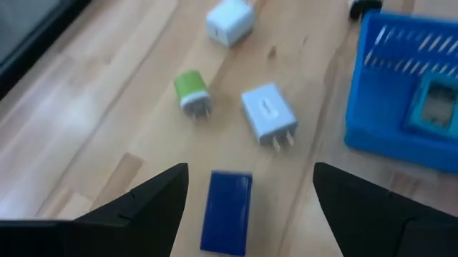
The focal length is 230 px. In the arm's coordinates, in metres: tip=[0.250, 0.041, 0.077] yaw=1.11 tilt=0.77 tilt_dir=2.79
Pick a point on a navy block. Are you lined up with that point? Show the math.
Navy block: pixel (227, 211)
Spot straight below the gripper: (256, 197)
Offset right in the picture ≈ -0.023 m
Offset up in the picture ≈ -0.012 m
Picture right, in the arm's axes = (cos(yaw), sin(yaw)) = (cos(1.11), sin(1.11)) = (0.445, 0.896)
Picture up, in the arm's axes = (-sin(yaw), cos(yaw)) = (-0.896, 0.445)
Move = offset right × picture right + offset up × picture up = -0.023 × (0.445, 0.896) + (-0.012) × (-0.896, 0.445) = (0.001, -0.026) m
New position = tip + move = (0.250, 0.041) + (0.001, -0.026) = (0.251, 0.015) m
Length of the move = √(0.001² + (-0.026)²) = 0.026 m
Lined up (within 0.02 m)? 0.026 ≥ 0.02, so no
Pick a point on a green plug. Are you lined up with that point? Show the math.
Green plug: pixel (191, 91)
Spot straight below the gripper: (256, 197)
Offset right in the picture ≈ -0.054 m
Offset up in the picture ≈ 0.091 m
Picture right, in the arm's axes = (cos(yaw), sin(yaw)) = (cos(1.11), sin(1.11)) = (0.445, 0.896)
Picture up, in the arm's axes = (-sin(yaw), cos(yaw)) = (-0.896, 0.445)
Move = offset right × picture right + offset up × picture up = -0.054 × (0.445, 0.896) + 0.091 × (-0.896, 0.445) = (-0.106, -0.008) m
New position = tip + move = (0.250, 0.041) + (-0.106, -0.008) = (0.144, 0.033) m
Length of the move = √((-0.106)² + (-0.008)²) = 0.106 m
Lined up (within 0.02 m)? 0.106 ≥ 0.02, so no
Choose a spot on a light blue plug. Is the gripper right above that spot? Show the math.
Light blue plug: pixel (270, 115)
Spot straight below the gripper: (256, 197)
Offset right in the picture ≈ 0.015 m
Offset up in the picture ≈ 0.064 m
Picture right, in the arm's axes = (cos(yaw), sin(yaw)) = (cos(1.11), sin(1.11)) = (0.445, 0.896)
Picture up, in the arm's axes = (-sin(yaw), cos(yaw)) = (-0.896, 0.445)
Move = offset right × picture right + offset up × picture up = 0.015 × (0.445, 0.896) + 0.064 × (-0.896, 0.445) = (-0.051, 0.042) m
New position = tip + move = (0.250, 0.041) + (-0.051, 0.042) = (0.199, 0.083) m
Length of the move = √((-0.051)² + 0.042²) = 0.066 m
Lined up (within 0.02 m)? 0.066 ≥ 0.02, so no
